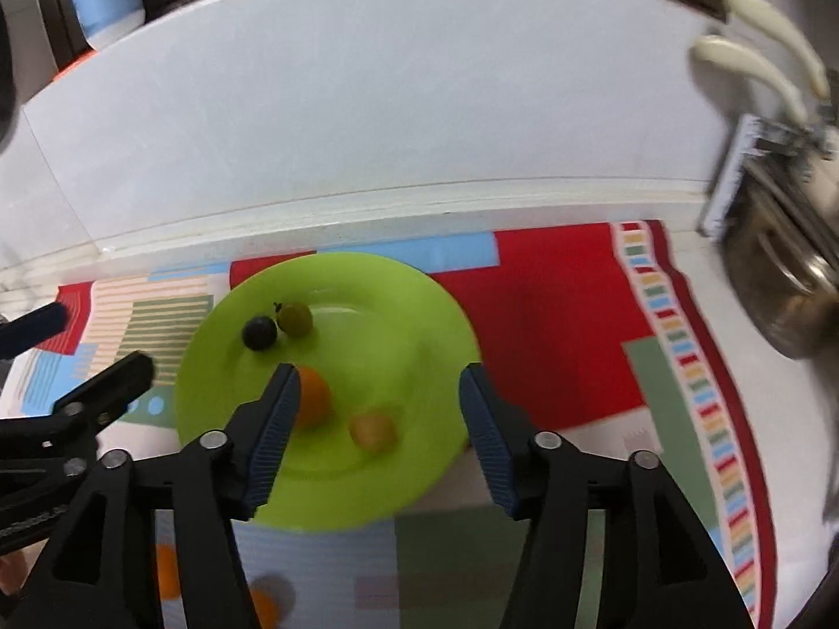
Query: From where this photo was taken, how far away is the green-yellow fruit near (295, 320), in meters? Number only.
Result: 0.253
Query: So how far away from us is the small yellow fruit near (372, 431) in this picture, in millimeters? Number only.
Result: 189
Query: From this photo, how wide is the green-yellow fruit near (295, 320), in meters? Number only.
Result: 0.026
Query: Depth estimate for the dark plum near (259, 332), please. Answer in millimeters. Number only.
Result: 245
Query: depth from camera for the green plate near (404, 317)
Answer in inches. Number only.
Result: 10.2
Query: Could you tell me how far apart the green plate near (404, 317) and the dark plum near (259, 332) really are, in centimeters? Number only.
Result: 10.6
